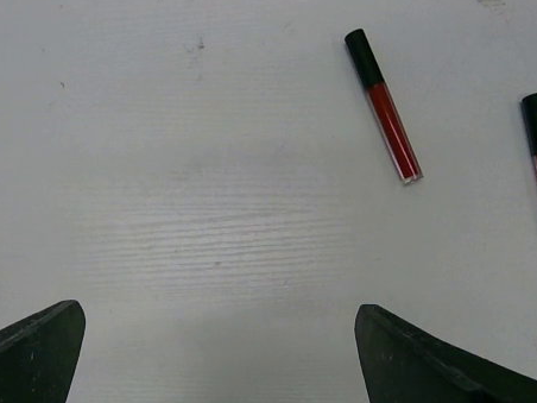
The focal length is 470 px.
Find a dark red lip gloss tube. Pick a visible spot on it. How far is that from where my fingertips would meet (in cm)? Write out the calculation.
Where the fingertips would meet: pixel (219, 312), depth ≈ 14.9 cm
Dark red lip gloss tube: pixel (358, 46), depth ≈ 29.1 cm
Ahead = object depth − fingertip depth = 29.1 − 14.9 = 14.2 cm
Right of the fingertips ≈ 8.2 cm
Down from the fingertips ≈ -15.1 cm
Straight-line distance = √(ahead² + right² + down²) = √(14.2² + 8.2² + (-15.1)²) = 22.3 cm
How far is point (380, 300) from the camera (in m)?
0.29
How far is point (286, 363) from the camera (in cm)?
29.1
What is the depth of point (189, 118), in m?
0.30
